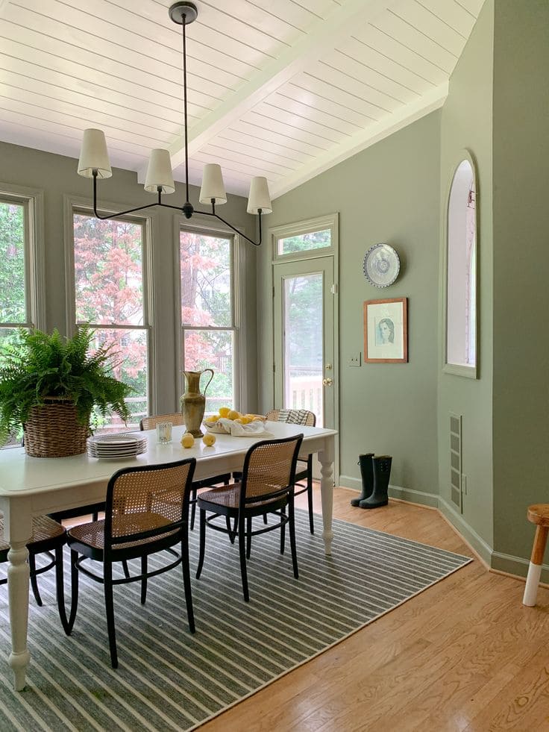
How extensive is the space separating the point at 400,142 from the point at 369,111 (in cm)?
37

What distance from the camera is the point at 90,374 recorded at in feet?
8.57

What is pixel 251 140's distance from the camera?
14.9 feet

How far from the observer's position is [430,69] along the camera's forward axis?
150 inches

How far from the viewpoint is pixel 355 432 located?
4.91 m

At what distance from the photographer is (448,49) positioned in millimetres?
3617

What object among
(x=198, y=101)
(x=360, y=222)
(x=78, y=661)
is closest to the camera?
(x=78, y=661)

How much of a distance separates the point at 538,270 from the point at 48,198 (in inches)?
132

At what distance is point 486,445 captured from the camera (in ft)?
10.5

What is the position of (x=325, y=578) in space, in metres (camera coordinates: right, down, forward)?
(0.29, 1.19, 3.10)

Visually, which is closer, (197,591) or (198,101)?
(197,591)

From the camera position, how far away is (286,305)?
5.43 m

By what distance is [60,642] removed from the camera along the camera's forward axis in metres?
2.44

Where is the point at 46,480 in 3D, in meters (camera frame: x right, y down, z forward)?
(-0.91, 0.45, 2.21)

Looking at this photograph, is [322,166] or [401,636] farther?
[322,166]

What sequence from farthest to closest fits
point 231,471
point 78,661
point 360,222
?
point 360,222
point 231,471
point 78,661

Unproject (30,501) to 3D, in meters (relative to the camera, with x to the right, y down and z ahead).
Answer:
(-0.91, 0.51, 2.08)

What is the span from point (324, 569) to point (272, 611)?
584 mm

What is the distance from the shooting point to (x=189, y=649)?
7.80 ft

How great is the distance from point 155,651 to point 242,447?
1.01 meters

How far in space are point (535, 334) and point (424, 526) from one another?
1.69m

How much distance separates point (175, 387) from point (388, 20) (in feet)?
10.3

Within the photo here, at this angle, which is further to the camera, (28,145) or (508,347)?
(28,145)
